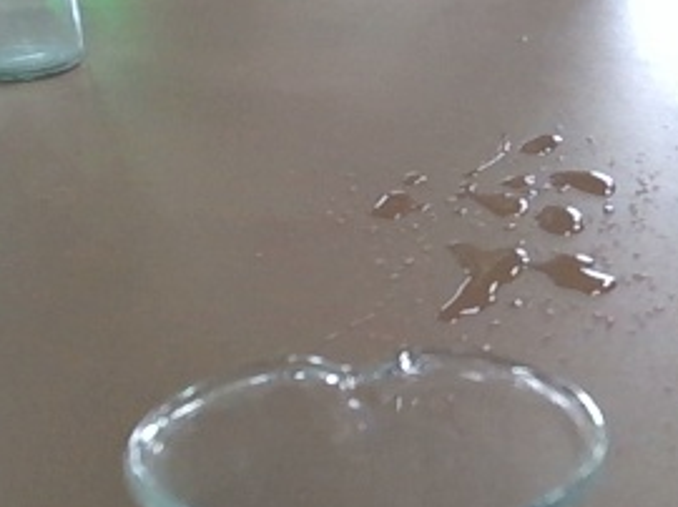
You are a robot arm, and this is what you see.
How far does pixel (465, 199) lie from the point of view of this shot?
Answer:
Approximately 431 mm.
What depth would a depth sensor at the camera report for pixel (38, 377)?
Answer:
Approximately 326 mm.
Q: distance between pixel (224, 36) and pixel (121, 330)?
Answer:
Approximately 348 mm.
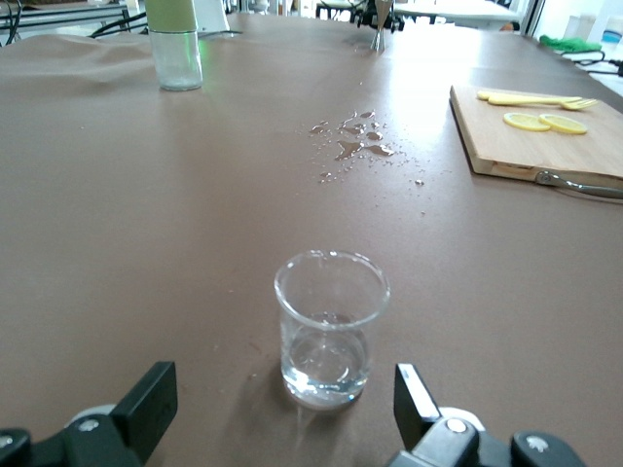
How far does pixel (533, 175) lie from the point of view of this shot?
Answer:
Approximately 376 mm.
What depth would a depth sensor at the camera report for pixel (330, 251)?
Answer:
Approximately 273 mm.
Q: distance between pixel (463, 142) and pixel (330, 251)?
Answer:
Approximately 291 mm.
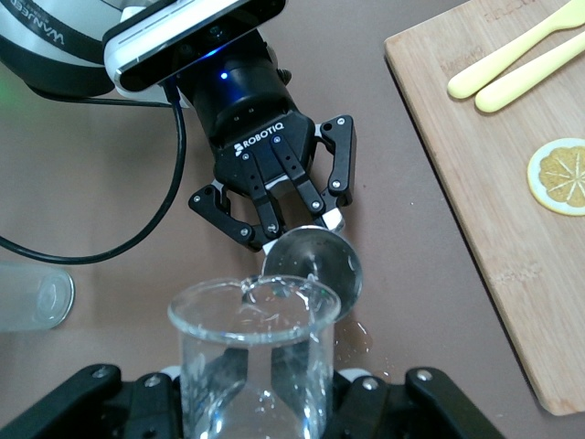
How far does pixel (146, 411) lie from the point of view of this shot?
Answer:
Approximately 92 mm.
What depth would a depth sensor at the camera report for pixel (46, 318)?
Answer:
Approximately 381 mm.
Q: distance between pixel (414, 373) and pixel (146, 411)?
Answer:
Approximately 77 mm.
